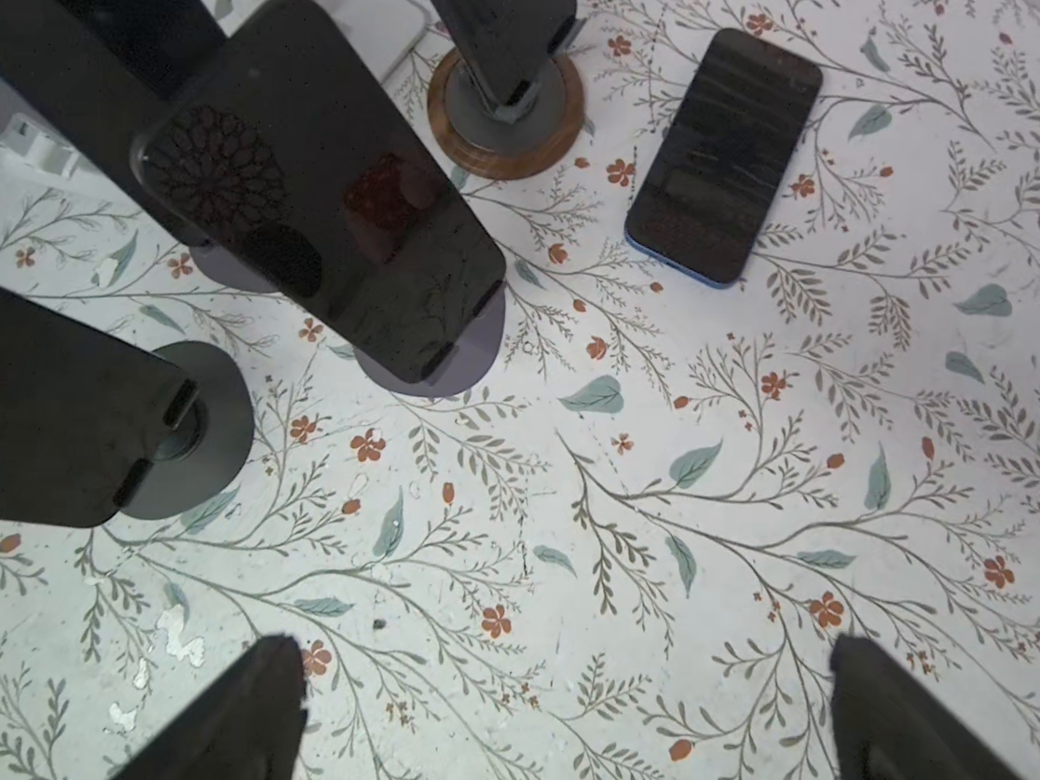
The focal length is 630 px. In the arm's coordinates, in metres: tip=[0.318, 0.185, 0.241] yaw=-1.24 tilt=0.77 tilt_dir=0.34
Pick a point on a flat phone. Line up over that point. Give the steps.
Flat phone: pixel (726, 157)
Spot straight below the gripper: (564, 571)
Gap right in the picture ≈ 0.094 m
Gap up in the picture ≈ 0.210 m
Picture right, in the arm's axes = (cos(yaw), sin(yaw)) = (cos(-1.24), sin(-1.24)) = (0.325, -0.946)
Picture up, in the arm's axes = (-sin(yaw), cos(yaw)) = (0.946, 0.325)
Move = gap right × picture right + gap up × picture up = 0.094 × (0.325, -0.946) + 0.210 × (0.946, 0.325) = (0.229, -0.021) m
New position = tip + move = (0.318, 0.185) + (0.229, -0.021) = (0.547, 0.164) m
Length of the move = √(0.229² + (-0.021)²) = 0.230 m
Lined up already (within 0.02 m)? 0.230 ≥ 0.02, so no
